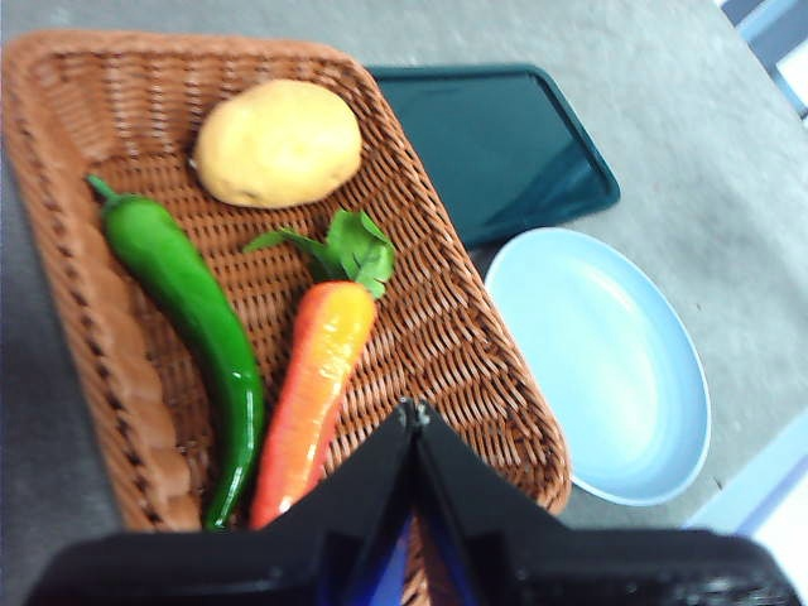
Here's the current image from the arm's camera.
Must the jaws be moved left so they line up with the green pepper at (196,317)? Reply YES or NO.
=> YES.
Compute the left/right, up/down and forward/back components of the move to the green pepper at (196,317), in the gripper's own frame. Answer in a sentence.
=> You'd move 0.098 meters left, 0.025 meters down and 0.125 meters forward.
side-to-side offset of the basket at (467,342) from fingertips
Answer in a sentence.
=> It comes to 0.030 meters right.
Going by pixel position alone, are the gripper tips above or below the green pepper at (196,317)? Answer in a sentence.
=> The gripper tips appear below the green pepper at (196,317) in the picture.
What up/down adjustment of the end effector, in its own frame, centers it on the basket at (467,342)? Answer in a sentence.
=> In the tool frame, the vertical correction needed to align with the basket at (467,342) is 0.059 meters down.
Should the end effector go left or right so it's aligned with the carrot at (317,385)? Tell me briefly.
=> My answer: left.
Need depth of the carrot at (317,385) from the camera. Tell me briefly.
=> 0.266 meters.
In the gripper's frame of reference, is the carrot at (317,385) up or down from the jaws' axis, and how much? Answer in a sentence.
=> The TCP, moving up or down in the gripper's own frame to center on the carrot at (317,385), needs to go 0.057 meters down.
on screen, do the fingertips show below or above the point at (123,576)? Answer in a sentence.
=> The fingertips appear above the point at (123,576) in the photo.
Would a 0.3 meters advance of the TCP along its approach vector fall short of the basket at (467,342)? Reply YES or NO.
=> NO.
